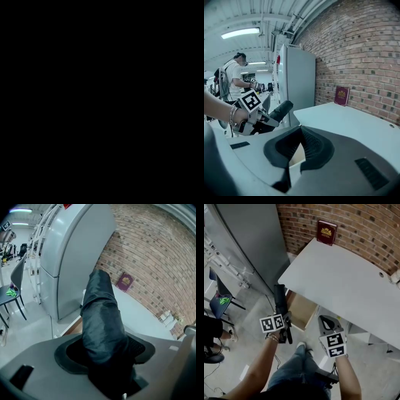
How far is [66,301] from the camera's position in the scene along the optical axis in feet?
2.40

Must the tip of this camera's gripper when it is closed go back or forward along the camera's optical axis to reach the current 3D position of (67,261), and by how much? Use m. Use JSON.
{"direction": "forward", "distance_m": 0.308}

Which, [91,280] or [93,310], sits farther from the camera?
[91,280]

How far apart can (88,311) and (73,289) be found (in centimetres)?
71.4

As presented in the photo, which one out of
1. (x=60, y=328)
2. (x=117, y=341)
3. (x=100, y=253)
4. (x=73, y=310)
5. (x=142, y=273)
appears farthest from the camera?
(x=73, y=310)

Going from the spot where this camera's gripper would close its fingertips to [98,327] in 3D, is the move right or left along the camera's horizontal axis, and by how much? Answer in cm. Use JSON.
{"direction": "left", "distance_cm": 2.3}

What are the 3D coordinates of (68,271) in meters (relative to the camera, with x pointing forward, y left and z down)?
(0.492, 0.286, -0.288)

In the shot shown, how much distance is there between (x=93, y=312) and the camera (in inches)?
3.46

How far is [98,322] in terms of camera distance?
0.08 m

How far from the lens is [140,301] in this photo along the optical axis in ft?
2.20

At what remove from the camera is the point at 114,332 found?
0.07m

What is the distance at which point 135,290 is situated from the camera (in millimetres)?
665

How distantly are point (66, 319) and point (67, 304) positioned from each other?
0.862ft

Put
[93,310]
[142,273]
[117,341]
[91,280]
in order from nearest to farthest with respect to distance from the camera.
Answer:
[117,341] → [93,310] → [91,280] → [142,273]

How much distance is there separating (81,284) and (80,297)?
266mm

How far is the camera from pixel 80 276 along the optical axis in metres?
0.67

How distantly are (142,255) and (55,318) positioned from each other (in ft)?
4.83

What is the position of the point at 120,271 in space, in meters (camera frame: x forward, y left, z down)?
(0.682, -0.283, -0.415)

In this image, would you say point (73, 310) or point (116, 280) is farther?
point (73, 310)

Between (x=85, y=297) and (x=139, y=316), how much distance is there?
0.54 metres

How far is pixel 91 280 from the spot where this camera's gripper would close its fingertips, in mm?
113

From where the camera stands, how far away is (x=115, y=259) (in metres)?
0.65

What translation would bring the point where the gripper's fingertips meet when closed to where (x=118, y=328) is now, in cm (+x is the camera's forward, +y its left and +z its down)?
(-3.1, -0.6, -1.5)

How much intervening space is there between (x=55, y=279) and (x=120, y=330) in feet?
1.96

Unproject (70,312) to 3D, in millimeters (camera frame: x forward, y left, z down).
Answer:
(986, 485, 190)

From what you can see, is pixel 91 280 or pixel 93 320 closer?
pixel 93 320

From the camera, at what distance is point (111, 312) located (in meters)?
0.09
